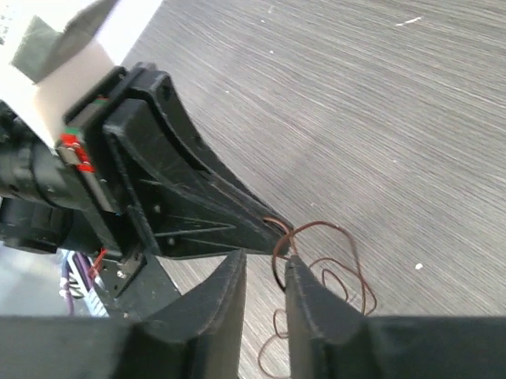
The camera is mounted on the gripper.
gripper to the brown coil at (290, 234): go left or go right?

right

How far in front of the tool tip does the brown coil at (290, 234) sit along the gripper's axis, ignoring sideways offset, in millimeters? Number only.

49

